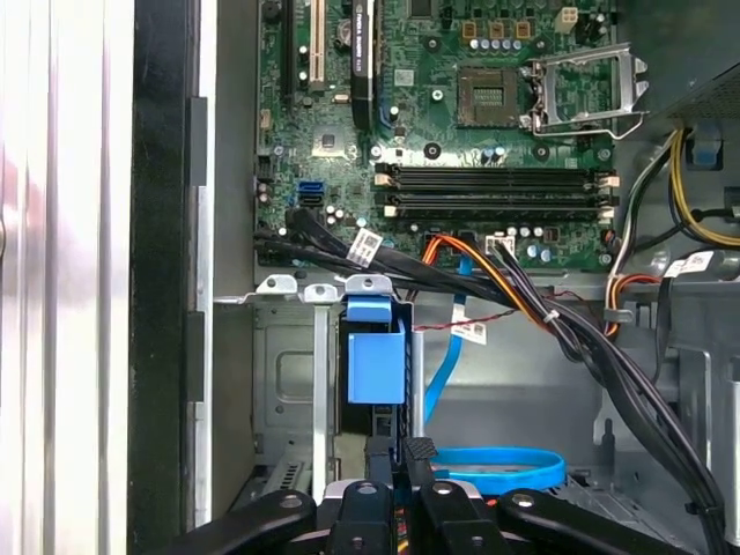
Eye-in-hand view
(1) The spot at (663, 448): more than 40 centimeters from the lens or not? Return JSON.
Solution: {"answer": false}
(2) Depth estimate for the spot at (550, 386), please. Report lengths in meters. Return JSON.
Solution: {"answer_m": 0.327}
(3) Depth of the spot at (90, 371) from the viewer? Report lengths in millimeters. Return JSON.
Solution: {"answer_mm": 332}
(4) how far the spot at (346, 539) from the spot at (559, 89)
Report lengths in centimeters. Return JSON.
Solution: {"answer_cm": 31.9}
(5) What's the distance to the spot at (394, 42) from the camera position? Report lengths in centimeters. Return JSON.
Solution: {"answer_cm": 31.6}
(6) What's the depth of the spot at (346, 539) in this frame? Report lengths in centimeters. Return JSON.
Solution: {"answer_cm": 8.9}
